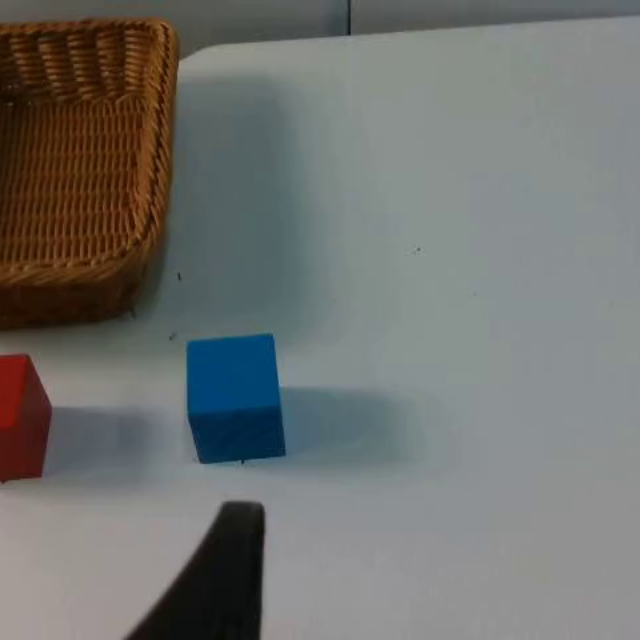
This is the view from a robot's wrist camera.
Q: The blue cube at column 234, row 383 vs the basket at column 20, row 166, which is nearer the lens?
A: the blue cube
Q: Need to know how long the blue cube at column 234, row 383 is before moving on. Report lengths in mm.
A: 68 mm
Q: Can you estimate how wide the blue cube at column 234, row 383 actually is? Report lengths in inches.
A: 1.9 in
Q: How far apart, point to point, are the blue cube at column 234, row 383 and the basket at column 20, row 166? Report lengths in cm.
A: 30.8 cm
